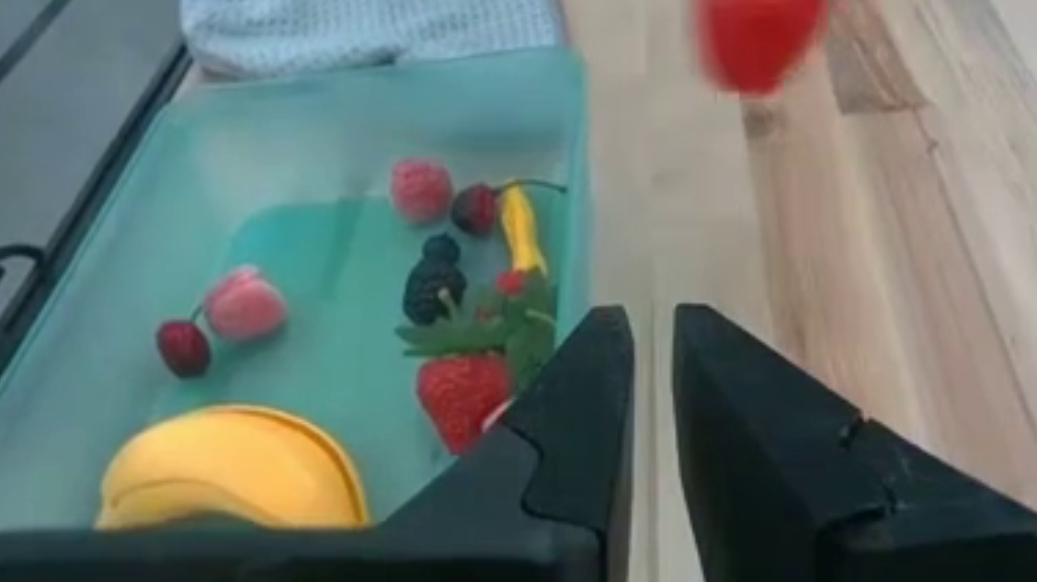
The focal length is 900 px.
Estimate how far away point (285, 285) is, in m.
0.391
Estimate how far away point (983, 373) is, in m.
0.304
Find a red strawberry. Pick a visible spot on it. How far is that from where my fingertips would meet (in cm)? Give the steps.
Where the fingertips would meet: at (651, 335), depth ≈ 10.9 cm
Red strawberry: at (461, 382), depth ≈ 25.5 cm
Forward = object depth - fingertip depth = 25.5 - 10.9 = 14.6 cm
Right of the fingertips ≈ -4.0 cm
Down from the fingertips ≈ 3.8 cm
Distance = √(forward² + right² + down²) = √(14.6² + (-4.0)² + 3.8²) = 15.6 cm
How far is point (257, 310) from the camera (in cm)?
35.7
